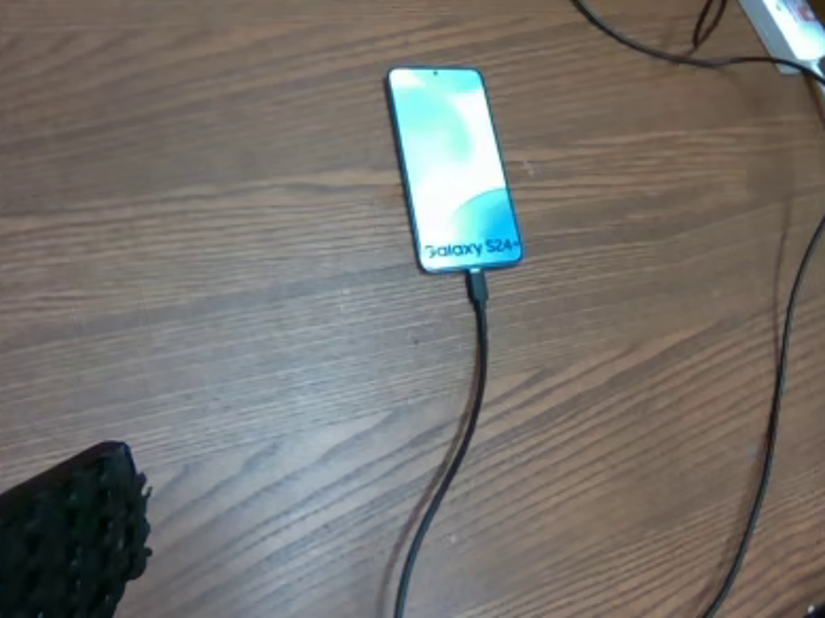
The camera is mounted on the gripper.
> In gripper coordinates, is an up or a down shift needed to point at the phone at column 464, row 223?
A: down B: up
A: down
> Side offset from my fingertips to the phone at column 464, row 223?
0.9 centimeters left
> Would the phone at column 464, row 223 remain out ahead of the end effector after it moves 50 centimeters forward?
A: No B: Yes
A: No
